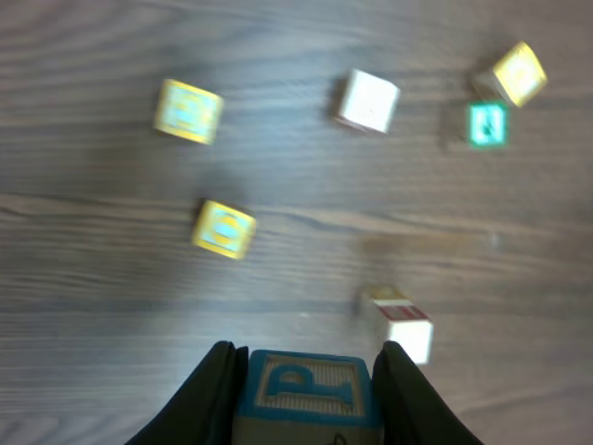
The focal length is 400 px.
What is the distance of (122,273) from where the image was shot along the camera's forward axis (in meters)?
0.275

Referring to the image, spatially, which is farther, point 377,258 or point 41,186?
point 377,258

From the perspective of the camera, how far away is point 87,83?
246 millimetres

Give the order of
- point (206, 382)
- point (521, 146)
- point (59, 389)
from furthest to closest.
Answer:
point (521, 146) → point (59, 389) → point (206, 382)

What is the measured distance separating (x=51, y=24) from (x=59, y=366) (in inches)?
8.81

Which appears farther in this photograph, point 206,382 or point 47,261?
point 47,261

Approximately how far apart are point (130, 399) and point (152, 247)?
0.118 m

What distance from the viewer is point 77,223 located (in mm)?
262

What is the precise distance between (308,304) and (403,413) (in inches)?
9.75

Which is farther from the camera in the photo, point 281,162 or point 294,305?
point 294,305

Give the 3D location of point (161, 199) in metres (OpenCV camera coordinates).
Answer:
(-0.091, -0.015, 0.271)

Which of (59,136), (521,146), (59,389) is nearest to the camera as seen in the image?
(59,136)

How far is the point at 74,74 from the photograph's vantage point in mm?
244

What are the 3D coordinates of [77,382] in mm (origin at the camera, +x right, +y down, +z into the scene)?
(-157, 114, 284)

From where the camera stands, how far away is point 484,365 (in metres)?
0.362

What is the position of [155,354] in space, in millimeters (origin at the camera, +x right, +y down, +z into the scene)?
(-103, 96, 293)

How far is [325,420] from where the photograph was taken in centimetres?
7.5

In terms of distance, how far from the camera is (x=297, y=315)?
1.019 feet

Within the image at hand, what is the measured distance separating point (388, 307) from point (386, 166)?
0.339ft

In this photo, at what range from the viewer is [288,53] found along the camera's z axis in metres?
0.268

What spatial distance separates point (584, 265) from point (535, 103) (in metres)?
0.159

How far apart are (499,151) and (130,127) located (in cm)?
27.6

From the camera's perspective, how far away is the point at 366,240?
310 mm
